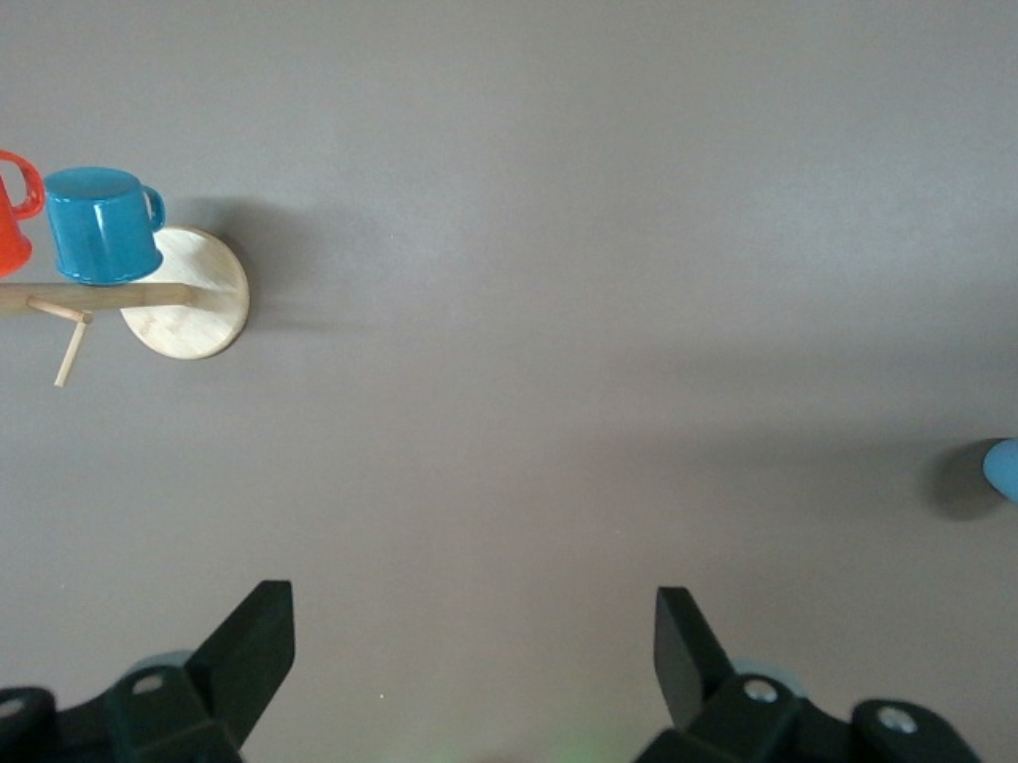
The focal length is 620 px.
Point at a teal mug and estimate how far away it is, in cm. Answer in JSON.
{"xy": [104, 228], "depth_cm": 45.9}
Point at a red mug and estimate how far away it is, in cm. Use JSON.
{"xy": [13, 215], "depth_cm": 37.1}
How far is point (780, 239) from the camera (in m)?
0.593
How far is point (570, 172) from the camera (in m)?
0.589
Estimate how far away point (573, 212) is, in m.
0.595
